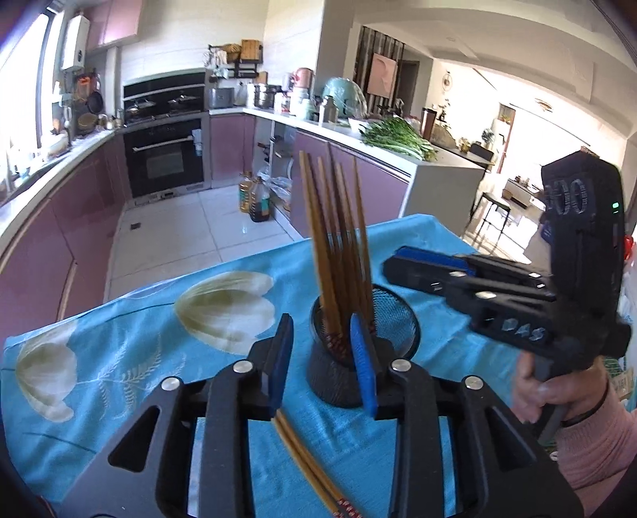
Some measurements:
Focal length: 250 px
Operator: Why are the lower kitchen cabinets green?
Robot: They're purple, not green.
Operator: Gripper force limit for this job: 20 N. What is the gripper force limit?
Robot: The gripper force limit is 20 N.
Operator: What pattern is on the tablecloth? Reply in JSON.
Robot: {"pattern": "floral"}
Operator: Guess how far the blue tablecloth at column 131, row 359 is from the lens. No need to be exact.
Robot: 0.2 m
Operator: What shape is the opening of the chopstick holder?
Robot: The holder's opening is round.
